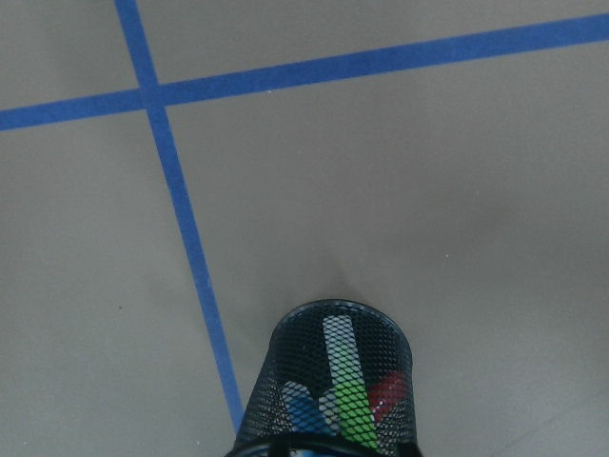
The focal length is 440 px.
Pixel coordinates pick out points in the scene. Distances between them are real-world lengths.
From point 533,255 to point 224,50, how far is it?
0.572 ft

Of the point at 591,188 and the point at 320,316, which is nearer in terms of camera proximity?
the point at 591,188

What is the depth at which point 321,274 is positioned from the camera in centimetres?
23.5

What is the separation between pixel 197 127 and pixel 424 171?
0.111 metres

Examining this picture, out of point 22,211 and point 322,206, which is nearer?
point 322,206

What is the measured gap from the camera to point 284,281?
0.240 meters

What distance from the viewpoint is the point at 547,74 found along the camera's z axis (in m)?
0.181

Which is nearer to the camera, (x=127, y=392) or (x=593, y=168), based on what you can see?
(x=593, y=168)

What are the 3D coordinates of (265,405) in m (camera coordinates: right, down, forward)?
(-0.017, 0.076, 0.187)

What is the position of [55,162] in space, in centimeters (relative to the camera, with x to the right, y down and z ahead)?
(-13.2, -3.4, 23.2)

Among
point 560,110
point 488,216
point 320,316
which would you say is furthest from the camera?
point 320,316

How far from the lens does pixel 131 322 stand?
268mm

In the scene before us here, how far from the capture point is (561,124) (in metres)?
0.187

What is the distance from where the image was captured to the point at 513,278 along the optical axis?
0.219 metres

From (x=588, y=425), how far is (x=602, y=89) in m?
0.186

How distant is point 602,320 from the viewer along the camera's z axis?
220 millimetres

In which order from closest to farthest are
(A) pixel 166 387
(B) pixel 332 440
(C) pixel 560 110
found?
(B) pixel 332 440 < (C) pixel 560 110 < (A) pixel 166 387

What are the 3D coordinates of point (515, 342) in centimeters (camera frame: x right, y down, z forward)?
(11.2, 6.1, 23.3)

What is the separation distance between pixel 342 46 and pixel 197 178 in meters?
0.095

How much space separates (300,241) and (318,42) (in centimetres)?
9.6

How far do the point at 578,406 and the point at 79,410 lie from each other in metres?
0.318

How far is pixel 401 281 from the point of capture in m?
0.229

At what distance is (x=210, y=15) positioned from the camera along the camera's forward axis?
192 millimetres
